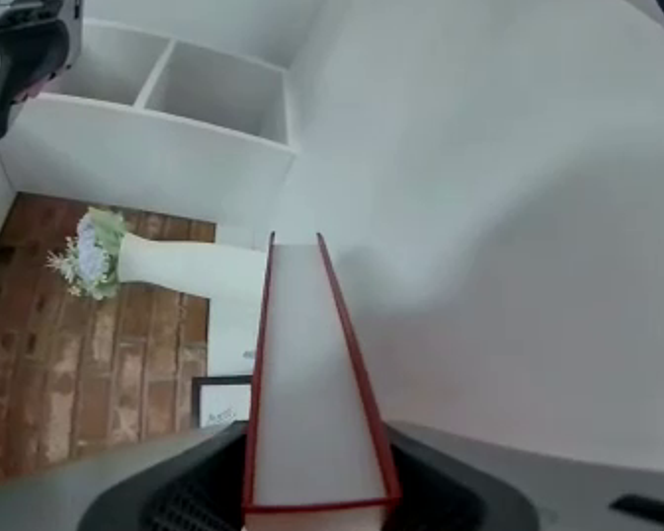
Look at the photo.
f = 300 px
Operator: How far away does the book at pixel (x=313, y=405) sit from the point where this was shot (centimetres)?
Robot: 10.0 centimetres
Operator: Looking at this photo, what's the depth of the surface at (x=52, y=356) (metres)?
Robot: 0.386 metres
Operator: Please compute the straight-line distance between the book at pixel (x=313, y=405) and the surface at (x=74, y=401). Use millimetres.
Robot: 545 millimetres
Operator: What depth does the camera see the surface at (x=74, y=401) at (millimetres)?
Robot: 377 millimetres
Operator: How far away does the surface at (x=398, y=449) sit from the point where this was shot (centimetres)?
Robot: 8.6 centimetres
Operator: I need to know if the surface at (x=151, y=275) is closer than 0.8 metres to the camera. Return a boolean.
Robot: true
